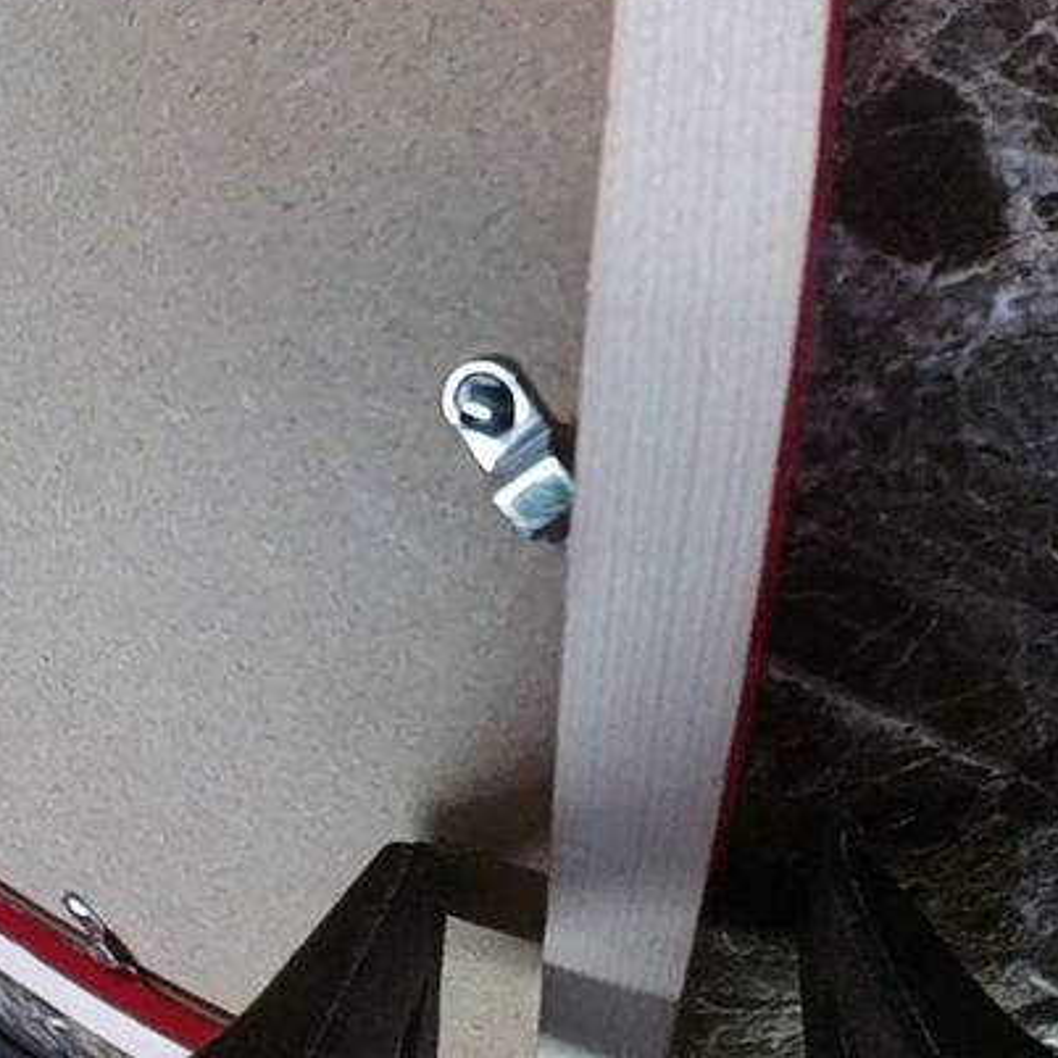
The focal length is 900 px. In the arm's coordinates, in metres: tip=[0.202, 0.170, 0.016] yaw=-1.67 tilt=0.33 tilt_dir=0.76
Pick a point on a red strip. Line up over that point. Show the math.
Red strip: pixel (156, 1004)
Going straight down, the gripper lands at: (624, 885)
Error right in the picture: about -0.084 m
Error up in the picture: about -0.053 m
Picture right, in the arm's axes = (cos(yaw), sin(yaw)) = (cos(-1.67), sin(-1.67)) = (-0.099, -0.995)
Picture up, in the arm's axes = (-sin(yaw), cos(yaw)) = (0.995, -0.099)
Move = error right * picture right + error up * picture up = -0.084 * (-0.099, -0.995) + (-0.053) * (0.995, -0.099) = (-0.044, 0.089) m
Goal = tip + move = (0.202, 0.170) + (-0.044, 0.089) = (0.158, 0.259) m
Distance to move = sqrt((-0.044)^2 + 0.089^2) = 0.099 m
Lined up before the move (within 0.02 m)? 0.099 >= 0.02, so no
